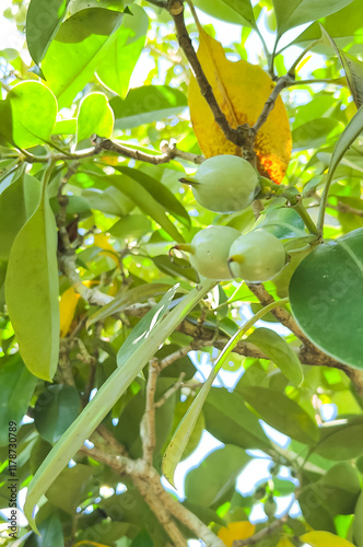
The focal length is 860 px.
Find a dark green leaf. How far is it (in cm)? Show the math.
Position in the image: (36, 291)
Edge pixels: (38, 376), (45, 177)
Size in the image = √((45 − 38)² + (376 − 177)²) = 199 px
Actual size ≈ 11.7 cm
Depth = focal length × actual size ÷ size in the image = 860 × 11.7 ÷ 199 = 50.6 cm
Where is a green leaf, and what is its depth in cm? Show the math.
Position in the image: (112, 391)
Edge pixels: (24, 511), (203, 281)
Size in the image = √((203 − 24)² + (511 − 281)²) = 291 px
Actual size ≈ 13.6 cm
Depth = focal length × actual size ÷ size in the image = 860 × 13.6 ÷ 291 = 40.2 cm
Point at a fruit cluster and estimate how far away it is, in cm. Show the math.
Position in the image: (226, 241)
Edge pixels: (214, 156), (245, 280)
Size in the image = √((245 − 214)² + (280 − 156)²) = 128 px
Actual size ≈ 6.0 cm
Depth = focal length × actual size ÷ size in the image = 860 × 6.0 ÷ 128 = 40.3 cm
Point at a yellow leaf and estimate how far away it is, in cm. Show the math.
Position in the image: (238, 108)
Edge pixels: (199, 27), (282, 177)
Size in the image = √((282 − 199)² + (177 − 27)²) = 171 px
Actual size ≈ 10.7 cm
Depth = focal length × actual size ÷ size in the image = 860 × 10.7 ÷ 171 = 53.8 cm
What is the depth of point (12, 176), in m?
0.611
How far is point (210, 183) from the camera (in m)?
0.415
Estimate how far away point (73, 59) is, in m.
0.582
